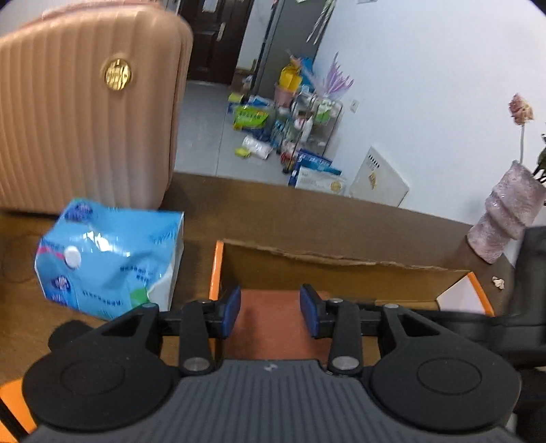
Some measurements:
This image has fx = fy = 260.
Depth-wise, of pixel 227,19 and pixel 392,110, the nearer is pixel 392,110.
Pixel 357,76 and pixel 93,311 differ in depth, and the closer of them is pixel 93,311.
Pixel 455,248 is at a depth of 44.2cm.
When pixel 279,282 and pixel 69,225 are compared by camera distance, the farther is pixel 279,282.
